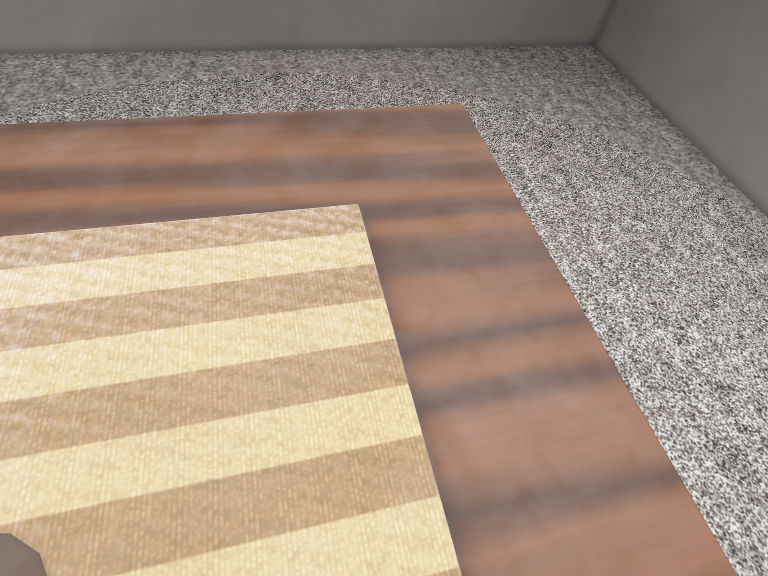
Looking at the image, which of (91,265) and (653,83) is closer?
(91,265)

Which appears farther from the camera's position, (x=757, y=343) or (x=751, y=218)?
(x=751, y=218)

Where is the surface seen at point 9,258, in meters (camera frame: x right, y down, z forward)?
(-0.216, -0.017, 0.244)

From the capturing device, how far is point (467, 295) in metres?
0.28

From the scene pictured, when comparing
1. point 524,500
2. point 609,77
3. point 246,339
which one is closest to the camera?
point 524,500

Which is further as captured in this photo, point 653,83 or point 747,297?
point 653,83

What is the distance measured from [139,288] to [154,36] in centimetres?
195.1

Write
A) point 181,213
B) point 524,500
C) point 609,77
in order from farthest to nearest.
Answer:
point 609,77 > point 181,213 > point 524,500

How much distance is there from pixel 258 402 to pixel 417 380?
0.09 meters

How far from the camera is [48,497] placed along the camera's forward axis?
17.8cm

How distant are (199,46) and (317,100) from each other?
594 mm

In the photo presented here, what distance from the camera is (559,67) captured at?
201.4 centimetres

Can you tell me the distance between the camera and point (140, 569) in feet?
0.55

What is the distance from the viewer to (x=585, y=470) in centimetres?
21.7

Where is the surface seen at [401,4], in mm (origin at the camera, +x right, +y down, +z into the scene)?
(75, -1220, 1823)

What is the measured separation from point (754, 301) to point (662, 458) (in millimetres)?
1414

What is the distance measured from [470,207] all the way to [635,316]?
1084mm

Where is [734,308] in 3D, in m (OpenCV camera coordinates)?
(1.026, 0.060, 1.240)

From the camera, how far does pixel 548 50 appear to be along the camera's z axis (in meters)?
2.11

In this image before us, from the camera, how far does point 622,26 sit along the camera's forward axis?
199.2 centimetres

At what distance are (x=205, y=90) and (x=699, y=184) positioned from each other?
1.90 m

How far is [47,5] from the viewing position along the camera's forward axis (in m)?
1.55

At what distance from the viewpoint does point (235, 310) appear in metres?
0.24
